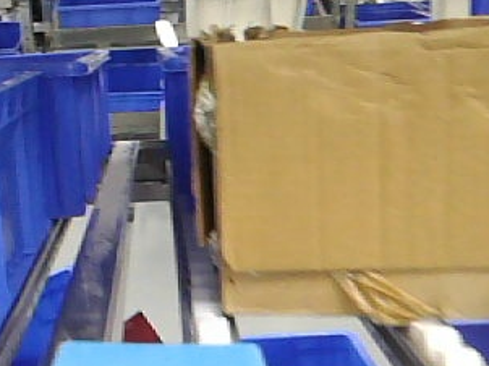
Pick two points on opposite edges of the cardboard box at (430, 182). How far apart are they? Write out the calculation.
True size ≈ 19.1 cm
Edge pixels: (430, 26), (430, 316)
Apparent size = 316 - 26 = 290 px
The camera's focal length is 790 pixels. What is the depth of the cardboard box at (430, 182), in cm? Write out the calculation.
Depth = focal length × true size / apparent size = 790 × 19.1 / 290 = 52.0 cm
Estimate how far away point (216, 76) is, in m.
0.506
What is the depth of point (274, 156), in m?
0.516
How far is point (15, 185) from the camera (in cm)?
67.3
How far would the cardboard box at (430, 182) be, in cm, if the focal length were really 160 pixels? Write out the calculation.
Depth = focal length × true size / apparent size = 160 × 19.1 / 290 = 10.5 cm
